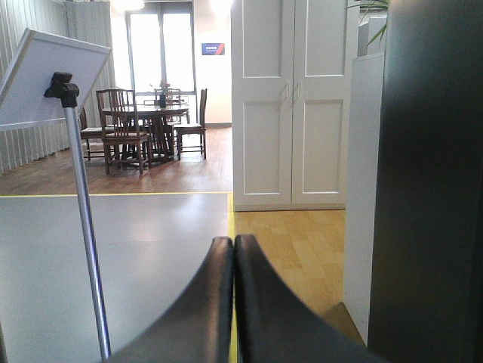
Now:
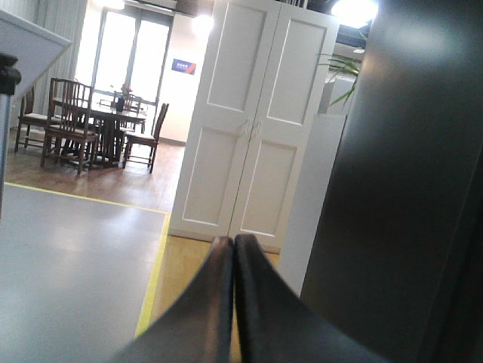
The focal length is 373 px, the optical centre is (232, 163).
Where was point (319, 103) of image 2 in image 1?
[357, 48]
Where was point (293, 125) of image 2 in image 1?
[334, 78]
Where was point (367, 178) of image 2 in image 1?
[417, 109]
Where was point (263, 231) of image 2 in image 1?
[325, 189]
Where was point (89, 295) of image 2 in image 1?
[177, 276]
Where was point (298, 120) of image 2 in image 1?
[338, 71]
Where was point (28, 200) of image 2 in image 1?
[104, 206]
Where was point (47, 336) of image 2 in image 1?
[149, 317]
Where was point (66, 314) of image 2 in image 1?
[160, 296]
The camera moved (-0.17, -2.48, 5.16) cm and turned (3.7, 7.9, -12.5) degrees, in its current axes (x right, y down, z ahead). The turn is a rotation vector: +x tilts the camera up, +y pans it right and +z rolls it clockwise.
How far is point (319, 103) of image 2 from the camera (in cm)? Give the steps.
Same point in image 1: (357, 48)
Lens distortion: small
Without the rotation = (357, 48) rotated by (-3.7, -7.9, 12.5) degrees = (319, 100)
Parallax in y = 100 − 103 = -3 px, too small to triangulate
Estimated depth ≈ 293.6 cm
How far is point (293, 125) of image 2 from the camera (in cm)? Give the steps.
Same point in image 1: (334, 78)
Lens distortion: small
Without the rotation = (334, 78) rotated by (-3.7, -7.9, 12.5) degrees = (293, 123)
Parallax in y = 123 − 125 = -2 px, too small to triangulate
Estimated depth ≈ 293.6 cm
